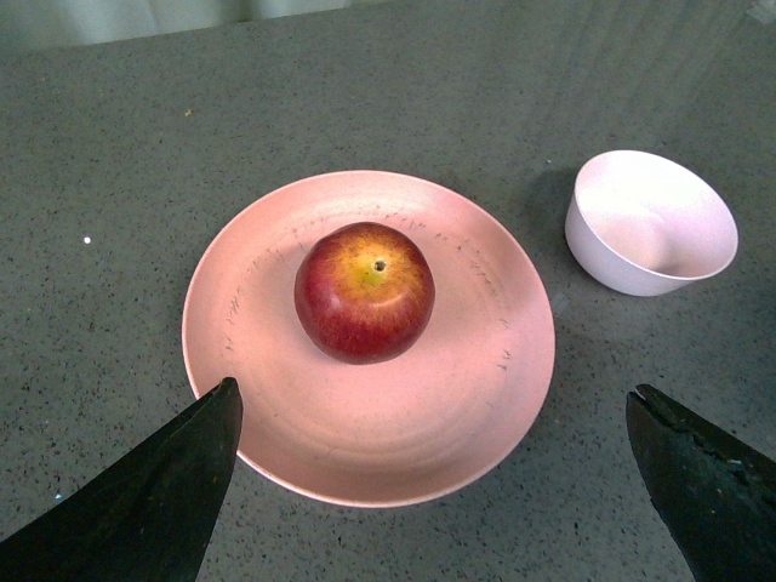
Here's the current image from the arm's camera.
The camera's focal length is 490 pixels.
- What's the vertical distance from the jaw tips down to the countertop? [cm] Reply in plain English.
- I'd estimate 18.1 centimetres.
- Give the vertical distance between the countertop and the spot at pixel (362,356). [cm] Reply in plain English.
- It's 4.3 centimetres up.
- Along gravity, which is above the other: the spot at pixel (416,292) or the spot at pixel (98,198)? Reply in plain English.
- The spot at pixel (416,292) is higher.
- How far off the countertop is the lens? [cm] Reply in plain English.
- The camera is at 27.7 centimetres.
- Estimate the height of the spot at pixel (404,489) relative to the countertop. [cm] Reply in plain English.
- It's 2.2 centimetres up.
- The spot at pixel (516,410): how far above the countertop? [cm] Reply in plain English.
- It's 2.0 centimetres up.
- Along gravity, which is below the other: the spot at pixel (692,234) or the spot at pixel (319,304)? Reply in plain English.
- It's the spot at pixel (692,234).
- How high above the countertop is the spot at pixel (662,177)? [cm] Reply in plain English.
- It's 3.4 centimetres up.
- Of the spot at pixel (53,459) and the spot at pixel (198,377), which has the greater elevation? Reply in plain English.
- It's the spot at pixel (198,377).
